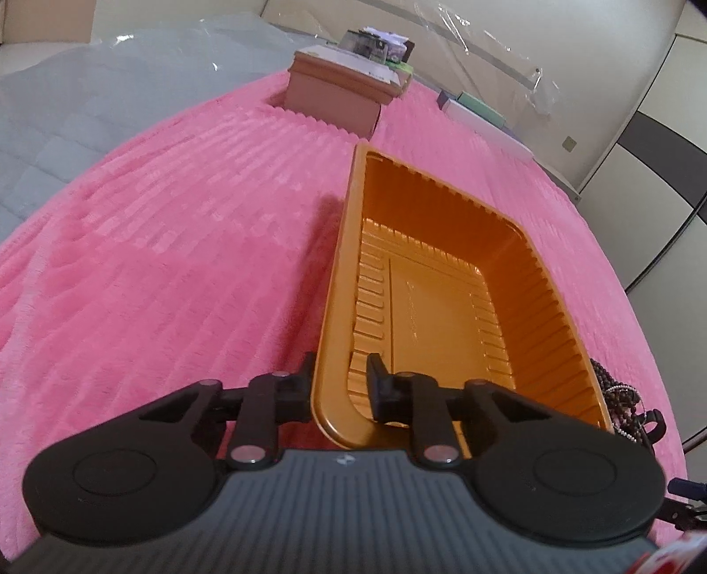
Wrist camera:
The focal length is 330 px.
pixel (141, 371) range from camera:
14 centimetres
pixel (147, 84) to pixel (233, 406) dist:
54 centimetres
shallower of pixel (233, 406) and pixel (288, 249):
pixel (233, 406)
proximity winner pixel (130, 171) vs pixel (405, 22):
pixel (130, 171)
